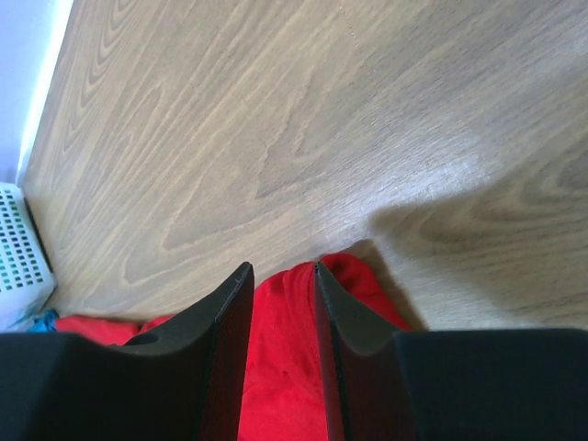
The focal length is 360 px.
In the real scene, pixel (247, 158) and pixel (232, 359) are separated by 135 mm, point to point.
Checking pixel (386, 226) against pixel (399, 37), the one with less depth is pixel (399, 37).
Seen from the camera, pixel (63, 45) lies at a depth of 353 mm.
Along the optical axis, pixel (265, 323) is offset behind pixel (232, 359) by 110 mm.
